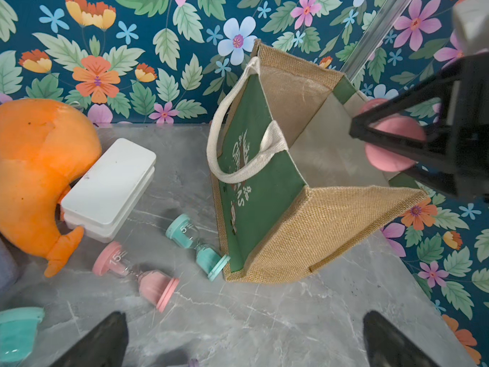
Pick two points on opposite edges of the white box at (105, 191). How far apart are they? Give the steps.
True size ≈ 13.7 cm
Edge pixels: (83, 226), (137, 144)
Size in pixels = √((137 - 83)² + (226 - 144)²) = 98 px
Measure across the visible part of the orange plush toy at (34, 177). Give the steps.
True size ≈ 17.9 cm
Edge pixels: (15, 245), (56, 101)
Size in pixels = √((56 - 15)² + (245 - 101)²) = 150 px
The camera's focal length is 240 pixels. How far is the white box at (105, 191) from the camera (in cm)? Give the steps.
Distance = focal length × true size / size in pixels = 240 × 13.7 / 98 = 33.6 cm
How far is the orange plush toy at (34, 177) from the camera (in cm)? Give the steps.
Distance = focal length × true size / size in pixels = 240 × 17.9 / 150 = 28.6 cm
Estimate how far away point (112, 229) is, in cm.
33.6
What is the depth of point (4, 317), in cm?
23.4
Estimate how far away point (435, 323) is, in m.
0.507
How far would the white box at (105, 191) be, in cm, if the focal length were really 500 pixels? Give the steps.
Distance = focal length × true size / size in pixels = 500 × 13.7 / 98 = 69.9 cm
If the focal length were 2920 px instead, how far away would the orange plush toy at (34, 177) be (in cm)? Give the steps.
Distance = focal length × true size / size in pixels = 2920 × 17.9 / 150 = 348.5 cm
